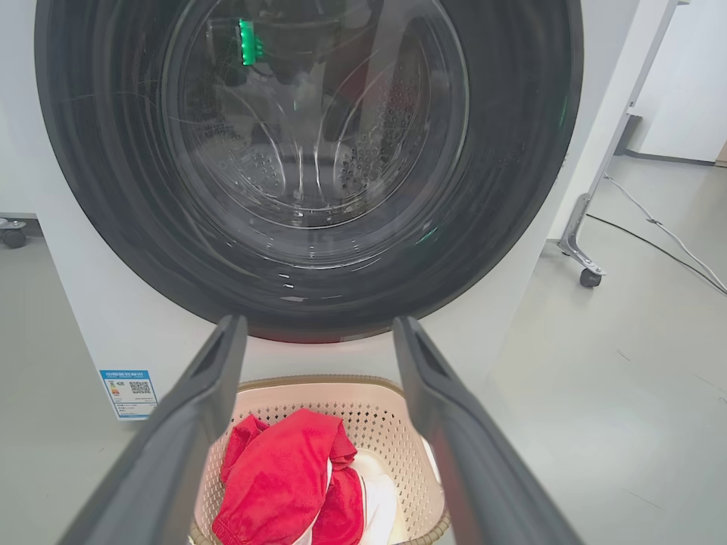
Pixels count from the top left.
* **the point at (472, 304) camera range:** 487 mm
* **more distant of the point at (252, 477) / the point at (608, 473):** the point at (608, 473)
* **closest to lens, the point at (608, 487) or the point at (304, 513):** the point at (304, 513)
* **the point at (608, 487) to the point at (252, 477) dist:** 606 mm
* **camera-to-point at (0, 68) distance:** 285 mm
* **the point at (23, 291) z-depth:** 670 mm
